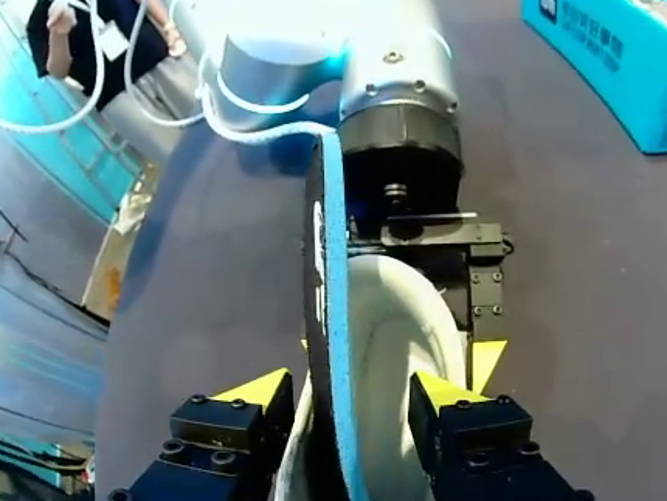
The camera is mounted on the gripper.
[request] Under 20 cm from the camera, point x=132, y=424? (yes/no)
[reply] No
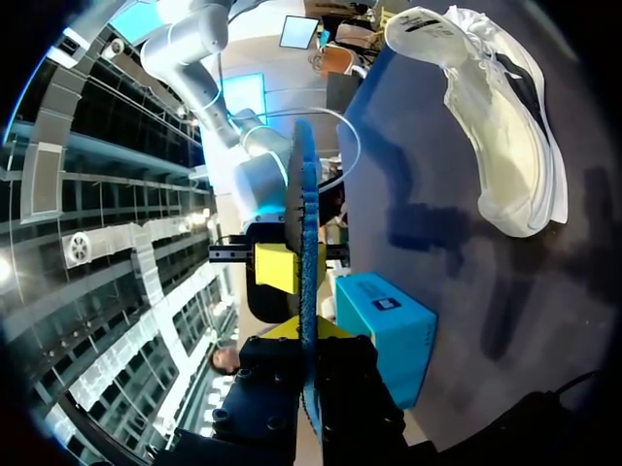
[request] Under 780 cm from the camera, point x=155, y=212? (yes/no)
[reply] Yes
